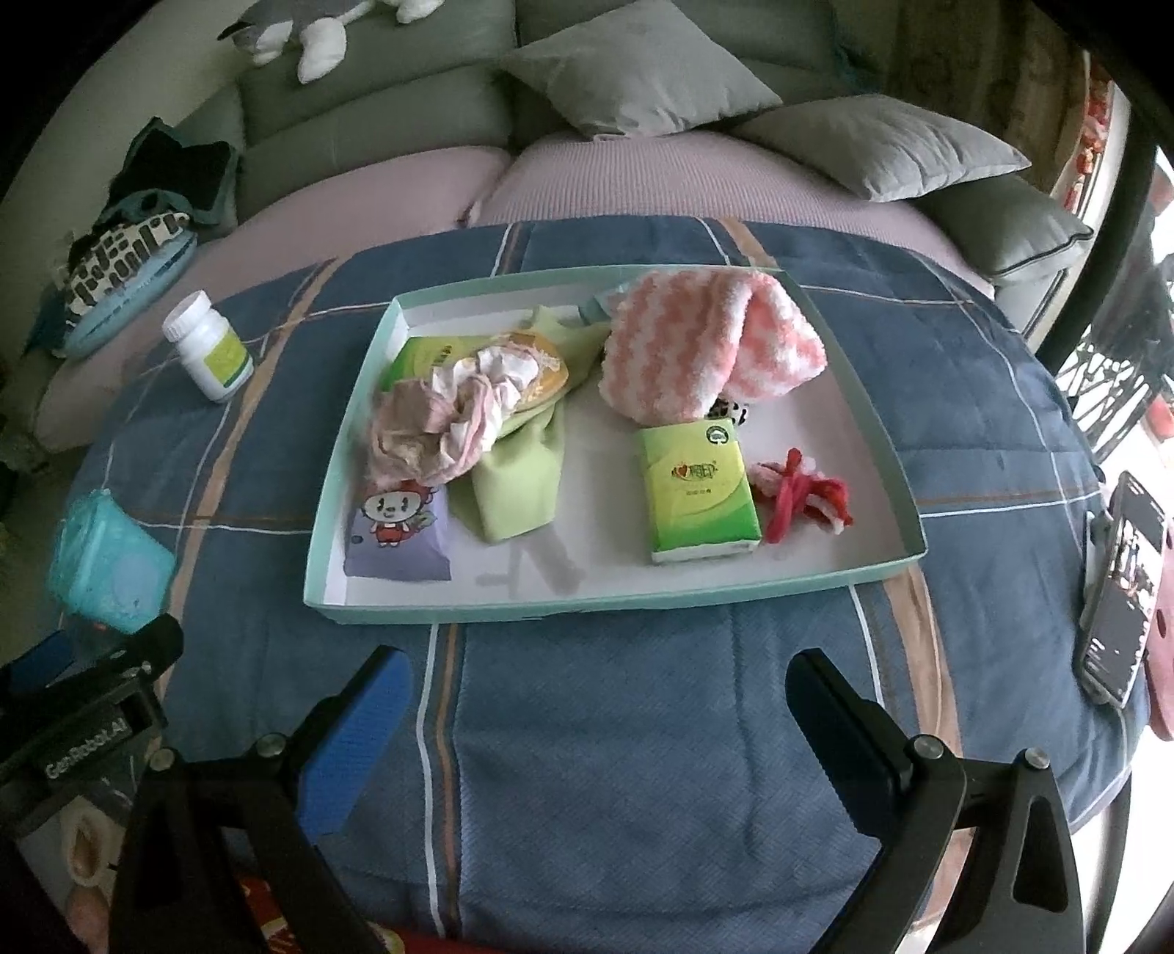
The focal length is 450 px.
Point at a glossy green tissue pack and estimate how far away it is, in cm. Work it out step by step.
Position in the image: (698, 492)
Edges: (646, 495), (747, 479)
Apparent size = sqrt((747 - 646)**2 + (495 - 479)**2) = 102 px
Physical size ~ 4.5 cm
Distance from the camera = focal length * physical size / apparent size = 450 * 4.5 / 102 = 19.9 cm
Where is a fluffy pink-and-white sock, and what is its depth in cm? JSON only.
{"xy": [705, 346], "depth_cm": 18.5}
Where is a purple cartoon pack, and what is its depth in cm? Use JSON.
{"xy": [400, 536], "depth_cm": 19.6}
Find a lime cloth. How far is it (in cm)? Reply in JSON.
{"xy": [514, 485], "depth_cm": 20.2}
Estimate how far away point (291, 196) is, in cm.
64.6
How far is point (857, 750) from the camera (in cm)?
6.6
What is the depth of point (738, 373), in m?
0.20
